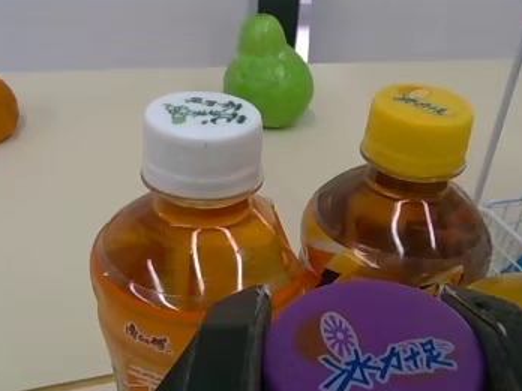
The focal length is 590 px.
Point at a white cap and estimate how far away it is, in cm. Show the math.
Pixel: (201, 135)
Endpoints: (143, 145), (261, 145)
Size in pixels = 261 - 143 = 118 px
Physical size ≈ 2.8 cm
Distance = focal length × physical size / size in pixels = 590 × 2.8 / 118 = 14.0 cm
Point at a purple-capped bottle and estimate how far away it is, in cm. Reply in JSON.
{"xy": [371, 366], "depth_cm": 7.7}
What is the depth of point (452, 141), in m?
0.161
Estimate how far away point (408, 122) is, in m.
0.160
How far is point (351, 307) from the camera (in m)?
0.087
